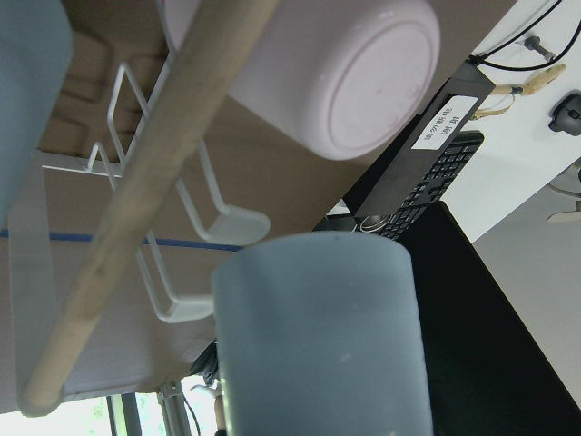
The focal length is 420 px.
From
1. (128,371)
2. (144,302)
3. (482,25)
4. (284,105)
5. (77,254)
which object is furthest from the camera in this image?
(128,371)

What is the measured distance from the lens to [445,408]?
48.6 centimetres

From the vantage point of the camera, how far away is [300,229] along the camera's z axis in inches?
19.62

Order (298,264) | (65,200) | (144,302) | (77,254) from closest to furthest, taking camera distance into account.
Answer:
(298,264) < (65,200) < (77,254) < (144,302)

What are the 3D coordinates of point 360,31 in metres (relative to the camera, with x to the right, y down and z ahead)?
(0.019, -0.052, 0.118)

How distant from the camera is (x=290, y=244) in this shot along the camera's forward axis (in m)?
0.110

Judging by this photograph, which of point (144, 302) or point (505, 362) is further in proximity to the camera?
point (144, 302)

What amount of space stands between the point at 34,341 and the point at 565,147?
0.941m

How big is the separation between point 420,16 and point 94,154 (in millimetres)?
242

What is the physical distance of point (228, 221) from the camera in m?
0.162

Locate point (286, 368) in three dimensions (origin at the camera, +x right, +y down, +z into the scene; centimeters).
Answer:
(-0.1, 3.9, 10.9)

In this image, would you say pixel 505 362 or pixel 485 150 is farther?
pixel 485 150

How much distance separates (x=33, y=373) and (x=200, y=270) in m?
0.311

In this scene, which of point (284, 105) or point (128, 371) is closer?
point (284, 105)

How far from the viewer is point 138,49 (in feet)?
0.844

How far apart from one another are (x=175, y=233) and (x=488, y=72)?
1.504ft

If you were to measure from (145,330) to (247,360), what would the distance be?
47.9 centimetres

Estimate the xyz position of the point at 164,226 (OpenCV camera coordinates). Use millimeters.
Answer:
(-121, 10, 400)

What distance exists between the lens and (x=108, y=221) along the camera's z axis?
0.385 feet

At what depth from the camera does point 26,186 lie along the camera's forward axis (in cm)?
26.0

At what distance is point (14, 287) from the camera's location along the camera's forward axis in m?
0.216

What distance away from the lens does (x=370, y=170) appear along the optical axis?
1.798ft

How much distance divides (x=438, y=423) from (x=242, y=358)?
0.469m
